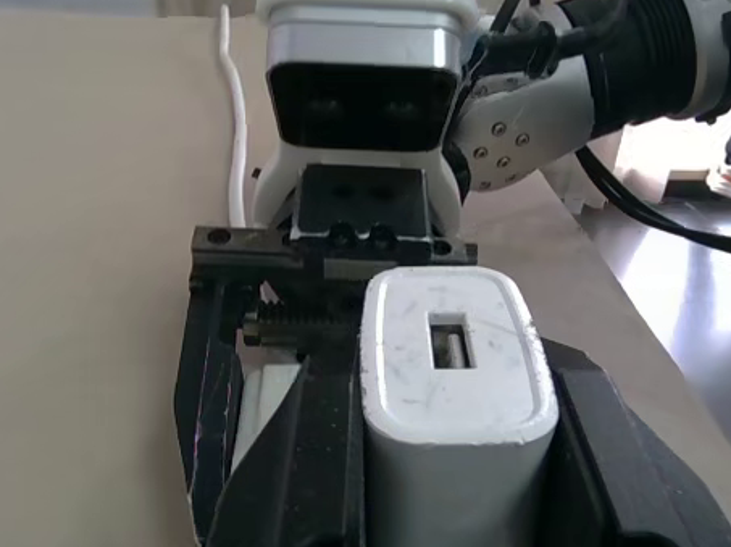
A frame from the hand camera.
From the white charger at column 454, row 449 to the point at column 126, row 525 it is 13 centimetres.
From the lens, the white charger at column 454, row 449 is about 7 centimetres away.
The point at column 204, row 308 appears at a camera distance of 16 centimetres.
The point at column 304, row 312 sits 17 centimetres from the camera.
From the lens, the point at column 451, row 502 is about 7 centimetres away.
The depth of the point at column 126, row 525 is 16 centimetres.
